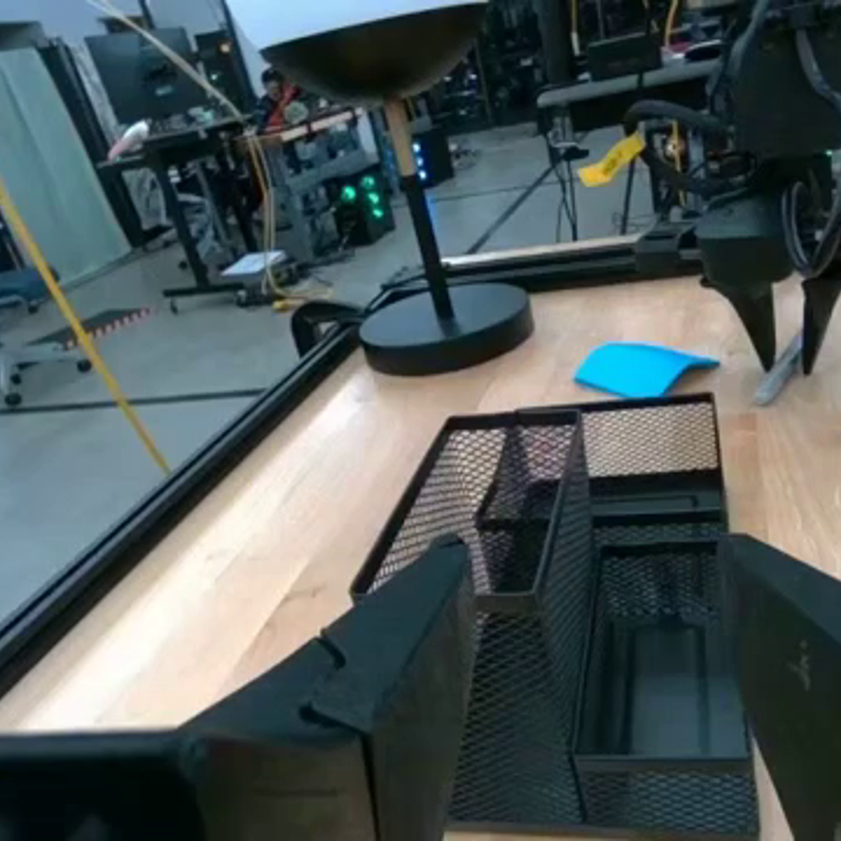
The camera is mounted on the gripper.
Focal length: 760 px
1. To centre the blue notepad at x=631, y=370 by extending the frame, which side should I extend, right or left?
a. left b. right
b.
2. If the next step is backing off from the blue notepad, which way, left or right in the camera image, should the gripper head?
a. left b. right
a.
